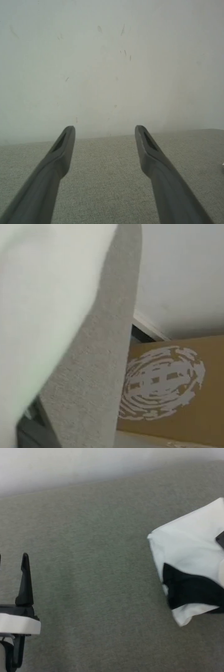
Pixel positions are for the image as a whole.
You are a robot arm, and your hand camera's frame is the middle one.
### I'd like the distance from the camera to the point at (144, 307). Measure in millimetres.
835 millimetres

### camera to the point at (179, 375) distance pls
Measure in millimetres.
821 millimetres

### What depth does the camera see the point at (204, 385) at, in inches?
30.7 inches

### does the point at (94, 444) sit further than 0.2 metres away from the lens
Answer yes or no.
Yes

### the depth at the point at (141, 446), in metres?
0.948 metres

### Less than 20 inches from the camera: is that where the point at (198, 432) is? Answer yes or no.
No

